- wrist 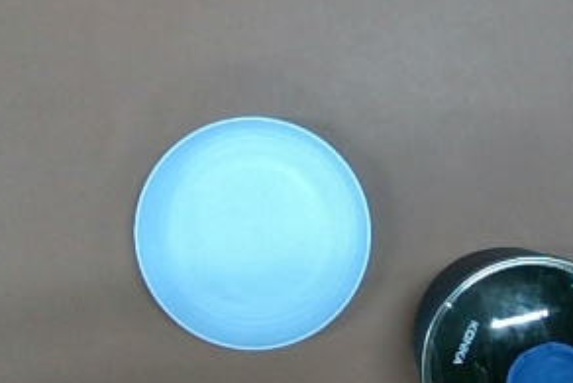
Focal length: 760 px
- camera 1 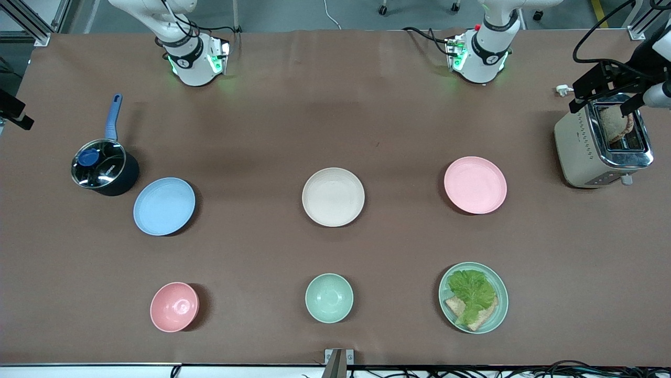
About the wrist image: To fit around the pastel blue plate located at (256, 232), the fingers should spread 0.201 m.
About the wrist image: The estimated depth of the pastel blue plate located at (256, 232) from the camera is 0.659 m.
